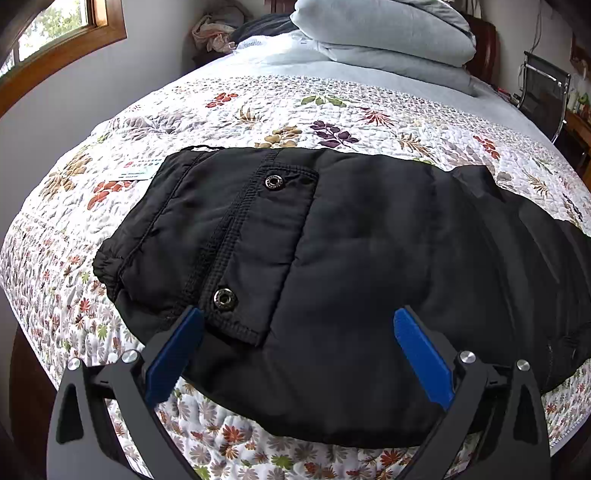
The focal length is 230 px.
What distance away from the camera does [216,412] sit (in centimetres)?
11.6

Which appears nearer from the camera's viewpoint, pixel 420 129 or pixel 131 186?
pixel 131 186

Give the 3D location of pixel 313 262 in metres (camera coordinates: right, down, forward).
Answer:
(0.011, 0.013, 0.139)

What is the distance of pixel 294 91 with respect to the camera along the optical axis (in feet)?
1.59

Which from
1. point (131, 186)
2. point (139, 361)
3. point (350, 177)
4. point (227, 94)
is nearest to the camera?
point (139, 361)

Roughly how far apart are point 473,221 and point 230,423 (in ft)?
0.77

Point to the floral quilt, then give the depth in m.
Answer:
(241, 109), 0.407 m

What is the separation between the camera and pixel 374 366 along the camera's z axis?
10.5cm

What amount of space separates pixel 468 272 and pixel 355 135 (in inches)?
11.22

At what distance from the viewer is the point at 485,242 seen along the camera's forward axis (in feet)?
0.47

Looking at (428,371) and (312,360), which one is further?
(312,360)

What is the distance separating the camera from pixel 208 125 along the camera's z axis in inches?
14.06

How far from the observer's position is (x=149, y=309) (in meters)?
0.12

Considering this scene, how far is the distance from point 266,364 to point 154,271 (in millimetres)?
89

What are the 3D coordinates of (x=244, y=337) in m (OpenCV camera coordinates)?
(-0.028, 0.053, 0.118)

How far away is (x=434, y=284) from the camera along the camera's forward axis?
12.7cm

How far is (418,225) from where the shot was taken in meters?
0.15

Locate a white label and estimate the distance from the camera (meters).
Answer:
(142, 168), 0.275 meters

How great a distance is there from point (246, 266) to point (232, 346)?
1.92 inches

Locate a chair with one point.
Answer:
(543, 90)
